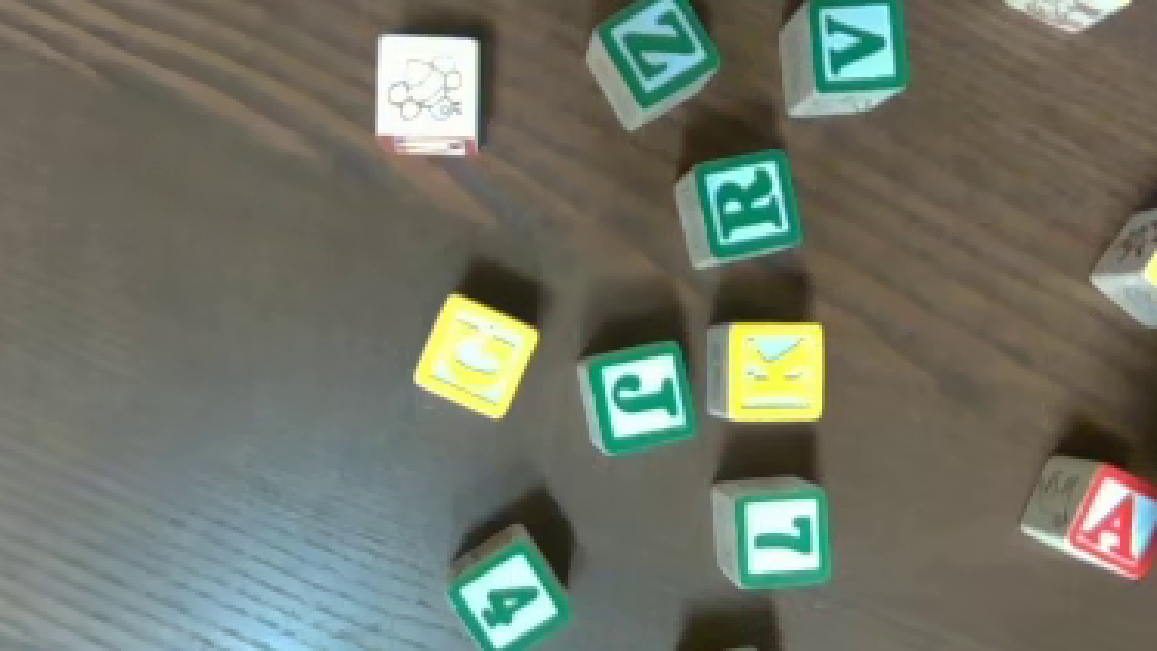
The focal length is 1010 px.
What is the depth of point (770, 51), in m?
0.340
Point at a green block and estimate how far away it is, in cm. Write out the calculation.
Pixel: (637, 389)
Opposite edges: (587, 410), (690, 388)
Span in the image = √((690 − 587)² + (410 − 388)²) = 105 px
True span ≈ 3.2 cm
Distance from the camera = focal length × true span / span in the image = 1010 × 3.2 / 105 = 30.8 cm
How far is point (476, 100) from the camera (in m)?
0.303
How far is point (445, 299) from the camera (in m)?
0.335
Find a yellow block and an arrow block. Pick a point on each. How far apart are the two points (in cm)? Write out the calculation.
Yellow block: at (469, 364), depth ≈ 30.6 cm
Arrow block: at (1096, 509), depth ≈ 32.1 cm
Difference across the image ≈ 20.5 cm
Depth difference = 32.1 − 30.6 = 1.5 cm
Total distance = √(difference across the image² + depth difference²) = √(20.5² + 1.5²) = 20.6 cm
